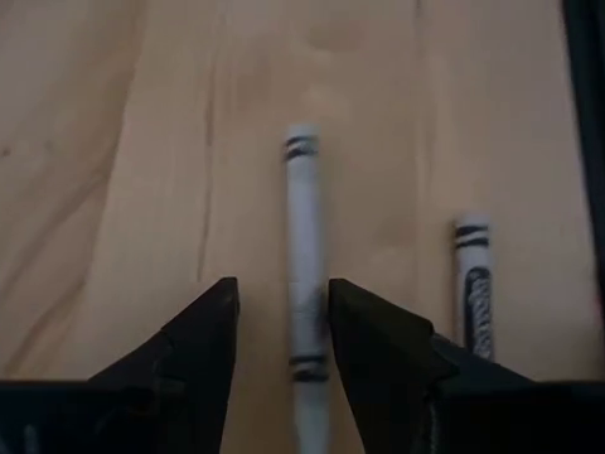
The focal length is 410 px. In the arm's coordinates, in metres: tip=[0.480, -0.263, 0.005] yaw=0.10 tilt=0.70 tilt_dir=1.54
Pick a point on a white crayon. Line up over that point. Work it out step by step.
White crayon: pixel (304, 251)
Going straight down, the gripper lands at: (289, 301)
Gap right in the picture ≈ 0.002 m
Gap up in the picture ≈ 0.012 m
Picture right, in the arm's axes = (cos(yaw), sin(yaw)) = (cos(0.10), sin(0.10)) = (0.995, 0.100)
Picture up, in the arm's axes = (-sin(yaw), cos(yaw)) = (-0.100, 0.995)
Move = gap right × picture right + gap up × picture up = 0.002 × (0.995, 0.100) + 0.012 × (-0.100, 0.995) = (0.001, 0.012) m
Goal = tip + move = (0.480, -0.263) + (0.001, 0.012) = (0.481, -0.251) m
Distance to move = √(0.001² + 0.012²) = 0.012 m
Lined up before the move (within 0.02 m)? 0.012 < 0.02, so yes
